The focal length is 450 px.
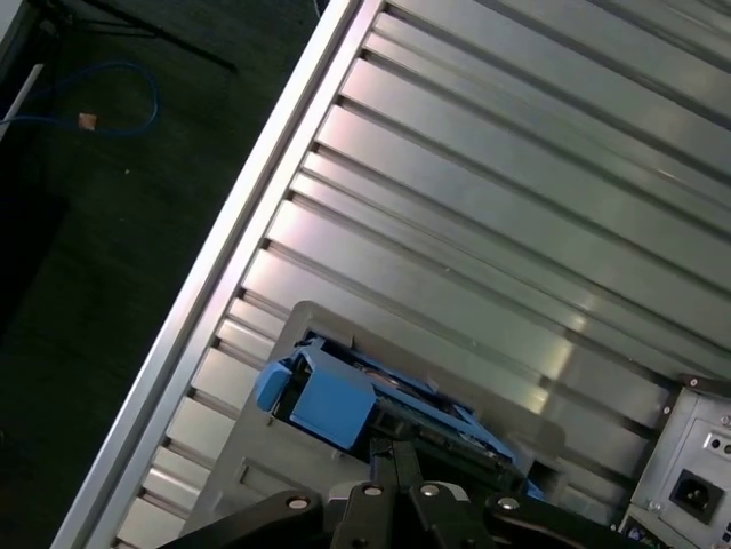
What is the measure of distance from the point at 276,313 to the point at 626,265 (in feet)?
0.857

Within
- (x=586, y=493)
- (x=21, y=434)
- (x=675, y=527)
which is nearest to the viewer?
(x=675, y=527)

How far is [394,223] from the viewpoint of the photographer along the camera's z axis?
33.1 cm

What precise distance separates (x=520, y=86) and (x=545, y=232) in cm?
11.1

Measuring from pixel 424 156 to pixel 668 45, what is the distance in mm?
205

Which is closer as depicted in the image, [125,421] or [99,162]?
[125,421]

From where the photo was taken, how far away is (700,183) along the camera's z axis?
0.337 meters

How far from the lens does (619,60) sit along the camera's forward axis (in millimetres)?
337

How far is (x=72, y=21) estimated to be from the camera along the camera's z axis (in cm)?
108.0

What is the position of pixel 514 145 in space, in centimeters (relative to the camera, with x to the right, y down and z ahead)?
(11.1, -10.0, 33.5)

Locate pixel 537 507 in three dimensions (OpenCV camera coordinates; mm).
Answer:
(40, 54, 106)

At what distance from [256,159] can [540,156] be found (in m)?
0.210

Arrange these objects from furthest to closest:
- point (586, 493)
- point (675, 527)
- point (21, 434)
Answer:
1. point (21, 434)
2. point (586, 493)
3. point (675, 527)

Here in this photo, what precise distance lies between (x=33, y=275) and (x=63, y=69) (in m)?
0.531

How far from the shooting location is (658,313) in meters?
0.334

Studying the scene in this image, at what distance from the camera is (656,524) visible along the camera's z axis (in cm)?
29.6

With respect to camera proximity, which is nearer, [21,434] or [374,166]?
[374,166]

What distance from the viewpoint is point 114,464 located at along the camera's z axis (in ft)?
1.047

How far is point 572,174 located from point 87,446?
4.102 ft

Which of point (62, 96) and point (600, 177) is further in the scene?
point (62, 96)

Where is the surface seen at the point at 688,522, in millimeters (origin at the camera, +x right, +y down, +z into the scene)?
(206, 155, 286)

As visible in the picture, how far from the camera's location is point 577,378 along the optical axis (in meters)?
0.331

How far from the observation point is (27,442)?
110.7 cm
